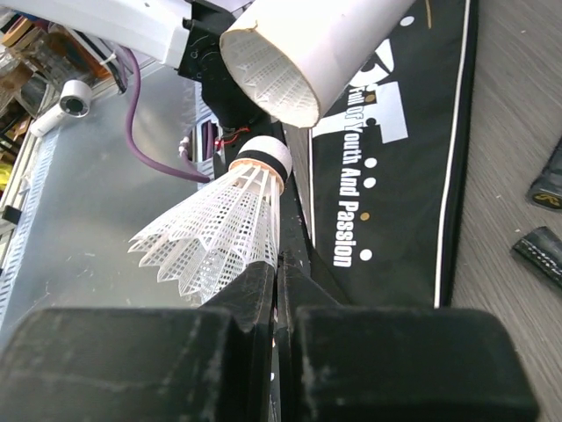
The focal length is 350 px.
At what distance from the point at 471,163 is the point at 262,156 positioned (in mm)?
250

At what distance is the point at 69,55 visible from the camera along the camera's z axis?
29.02 inches

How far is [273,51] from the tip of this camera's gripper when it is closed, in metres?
0.106

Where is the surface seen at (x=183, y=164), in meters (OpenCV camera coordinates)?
(-0.143, -0.066, 0.495)

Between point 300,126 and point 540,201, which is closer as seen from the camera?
point 300,126

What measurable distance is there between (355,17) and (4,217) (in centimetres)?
69.2

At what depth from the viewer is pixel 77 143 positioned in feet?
2.185

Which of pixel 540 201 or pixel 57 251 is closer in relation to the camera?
pixel 540 201

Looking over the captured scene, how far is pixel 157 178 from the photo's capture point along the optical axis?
0.506 metres

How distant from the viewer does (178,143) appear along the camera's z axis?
52.5 centimetres

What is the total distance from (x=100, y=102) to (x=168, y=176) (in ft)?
1.159

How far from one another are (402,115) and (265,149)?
250 millimetres

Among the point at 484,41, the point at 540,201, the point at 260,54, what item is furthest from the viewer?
the point at 484,41

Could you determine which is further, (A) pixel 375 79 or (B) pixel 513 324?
(A) pixel 375 79

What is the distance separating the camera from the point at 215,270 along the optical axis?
13.8 cm

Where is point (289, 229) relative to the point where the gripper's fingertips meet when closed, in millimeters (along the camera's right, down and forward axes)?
(10, 2, 217)

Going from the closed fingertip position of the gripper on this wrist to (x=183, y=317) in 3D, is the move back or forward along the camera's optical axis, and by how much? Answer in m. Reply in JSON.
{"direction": "back", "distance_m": 0.115}

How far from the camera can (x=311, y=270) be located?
0.316m

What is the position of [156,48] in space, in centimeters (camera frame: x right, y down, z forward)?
(-12.9, -16.6, 35.1)

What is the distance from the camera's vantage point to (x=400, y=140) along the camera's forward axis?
345 millimetres

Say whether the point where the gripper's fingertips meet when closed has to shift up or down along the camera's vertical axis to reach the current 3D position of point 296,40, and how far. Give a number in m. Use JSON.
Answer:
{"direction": "up", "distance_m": 0.093}

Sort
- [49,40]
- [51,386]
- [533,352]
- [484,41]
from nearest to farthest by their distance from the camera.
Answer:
[51,386] < [533,352] < [484,41] < [49,40]

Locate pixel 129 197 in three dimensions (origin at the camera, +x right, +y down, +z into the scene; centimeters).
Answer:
(-22.7, -2.0, 51.0)

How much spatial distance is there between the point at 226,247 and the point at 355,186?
0.233m

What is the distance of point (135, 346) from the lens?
3.2 cm

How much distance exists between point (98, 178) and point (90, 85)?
0.333 m

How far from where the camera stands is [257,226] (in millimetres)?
135
